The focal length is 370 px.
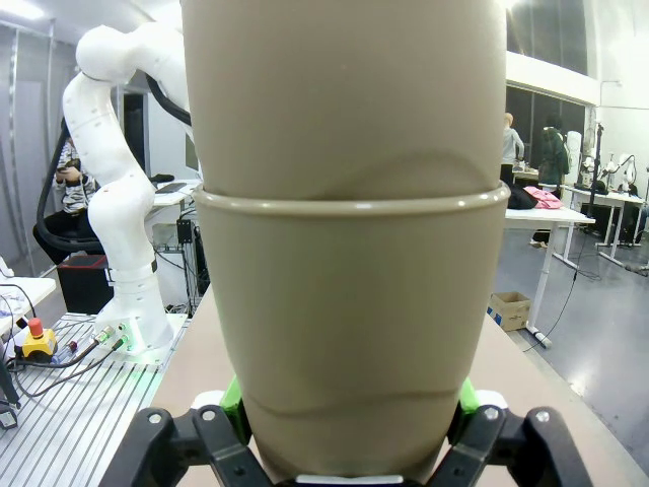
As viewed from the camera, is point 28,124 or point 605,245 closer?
point 28,124

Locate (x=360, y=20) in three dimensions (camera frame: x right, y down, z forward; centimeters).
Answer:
(0.6, -4.0, 5.2)

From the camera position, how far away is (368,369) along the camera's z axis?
0.249 ft

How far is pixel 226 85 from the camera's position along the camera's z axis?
6.1 centimetres

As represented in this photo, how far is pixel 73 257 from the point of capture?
2139mm

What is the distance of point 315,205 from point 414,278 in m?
0.023

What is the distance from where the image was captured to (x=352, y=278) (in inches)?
2.66

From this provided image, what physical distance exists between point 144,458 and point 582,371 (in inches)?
96.94

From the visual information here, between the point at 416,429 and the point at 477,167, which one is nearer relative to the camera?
the point at 477,167

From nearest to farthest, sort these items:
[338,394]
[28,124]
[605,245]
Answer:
[338,394] < [28,124] < [605,245]

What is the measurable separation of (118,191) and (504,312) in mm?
2300

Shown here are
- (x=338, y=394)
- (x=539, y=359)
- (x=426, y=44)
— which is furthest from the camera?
(x=539, y=359)

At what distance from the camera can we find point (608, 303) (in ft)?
8.577

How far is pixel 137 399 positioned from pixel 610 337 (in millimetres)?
2943

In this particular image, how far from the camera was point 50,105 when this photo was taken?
118.57 inches

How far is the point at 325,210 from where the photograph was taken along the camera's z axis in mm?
63

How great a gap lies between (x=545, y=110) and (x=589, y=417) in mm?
5510

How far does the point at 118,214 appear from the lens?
0.634 metres

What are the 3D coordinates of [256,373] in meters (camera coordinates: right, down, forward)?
(-0.017, 0.028, 0.085)

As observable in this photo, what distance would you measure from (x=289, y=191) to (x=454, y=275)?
36 millimetres

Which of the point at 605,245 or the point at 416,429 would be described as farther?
the point at 605,245

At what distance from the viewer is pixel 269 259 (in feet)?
0.228

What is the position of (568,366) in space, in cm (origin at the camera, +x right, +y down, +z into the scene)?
(152.9, 67.1, 186.3)
